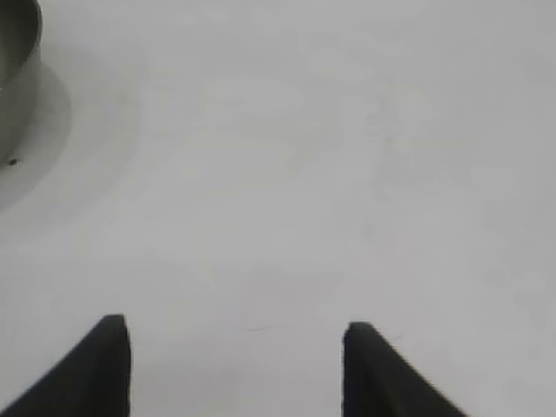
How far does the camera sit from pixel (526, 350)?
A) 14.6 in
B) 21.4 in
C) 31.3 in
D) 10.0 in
A
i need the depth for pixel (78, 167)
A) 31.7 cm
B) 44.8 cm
B
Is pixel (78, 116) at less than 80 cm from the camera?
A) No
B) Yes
B
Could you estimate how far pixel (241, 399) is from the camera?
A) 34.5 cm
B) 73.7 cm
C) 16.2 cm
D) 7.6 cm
A
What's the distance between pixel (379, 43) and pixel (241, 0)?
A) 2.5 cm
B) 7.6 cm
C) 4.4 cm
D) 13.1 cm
D
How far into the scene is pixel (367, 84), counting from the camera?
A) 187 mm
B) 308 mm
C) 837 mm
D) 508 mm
D
